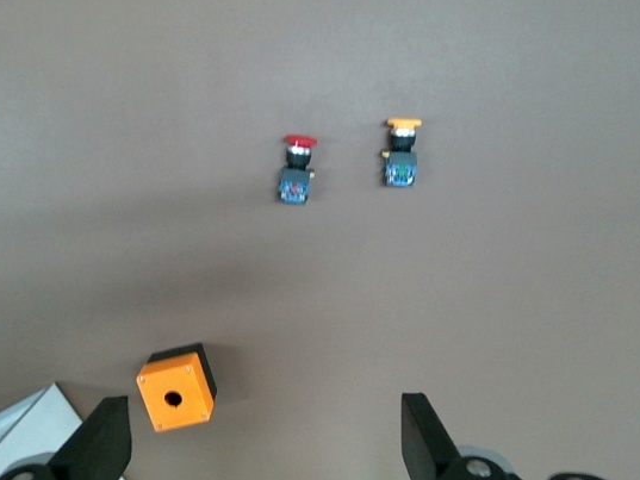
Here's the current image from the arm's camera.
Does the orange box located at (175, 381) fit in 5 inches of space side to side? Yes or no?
yes
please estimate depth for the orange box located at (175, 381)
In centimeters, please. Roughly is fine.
56
